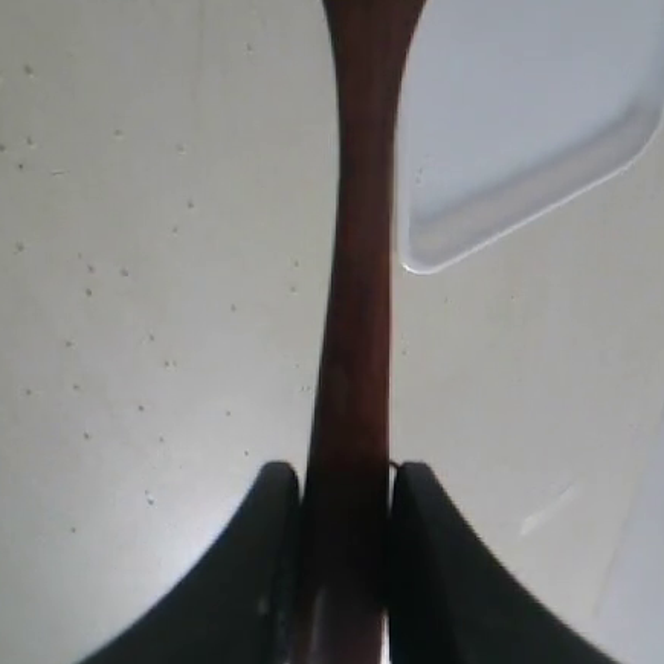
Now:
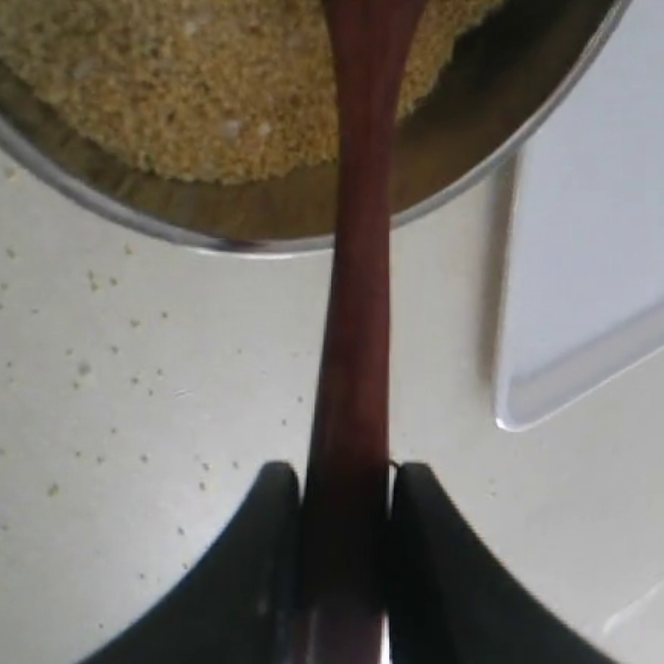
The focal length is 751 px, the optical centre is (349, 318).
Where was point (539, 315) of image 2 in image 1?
[437, 141]
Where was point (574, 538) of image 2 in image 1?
[487, 418]
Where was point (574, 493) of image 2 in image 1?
[484, 365]
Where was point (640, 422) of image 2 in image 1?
[546, 293]
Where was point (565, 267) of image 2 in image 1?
[461, 88]
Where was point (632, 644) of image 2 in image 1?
[551, 552]
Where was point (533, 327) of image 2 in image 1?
[432, 155]
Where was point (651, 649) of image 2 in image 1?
[569, 561]
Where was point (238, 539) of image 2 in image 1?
on the gripper
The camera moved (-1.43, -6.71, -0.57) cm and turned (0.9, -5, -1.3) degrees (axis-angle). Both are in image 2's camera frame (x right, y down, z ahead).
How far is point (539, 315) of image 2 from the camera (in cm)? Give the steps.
Match in image 1: (437, 141)
Lens distortion: small
Without the rotation = (437, 141) rotated by (-0.9, 5, 1.3) degrees = (508, 154)
Parallax in y = 154 - 315 = -161 px
Pixels from centre = 154 - 318 = -164 px
Depth = (focal length * move down - pixels from centre * move ahead) / parallax = (751 * (-6.71) - (-164) * (-0.57)) / (-161) = (-5039.21 - 93.48) / (-161) = -5132.69 / (-161) = 31.9 cm
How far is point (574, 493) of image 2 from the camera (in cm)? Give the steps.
Match in image 1: (484, 365)
Lens distortion: small
Without the rotation = (484, 365) rotated by (-0.9, 5, 1.3) degrees = (552, 382)
Parallax in y = 382 - 493 = -111 px
Pixels from centre = 382 - 318 = 64 px
Depth = (focal length * move down - pixels from centre * move ahead) / parallax = (751 * (-6.71) - 64 * (-0.57)) / (-111) = (-5039.21 - (-36.48)) / (-111) = -5002.73 / (-111) = 45.1 cm
